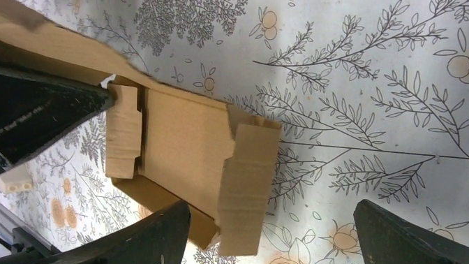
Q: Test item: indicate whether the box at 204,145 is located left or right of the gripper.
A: left
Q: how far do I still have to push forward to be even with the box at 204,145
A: ~6.6 centimeters
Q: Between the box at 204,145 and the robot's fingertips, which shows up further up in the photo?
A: the box at 204,145
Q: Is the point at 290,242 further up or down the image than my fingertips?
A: down
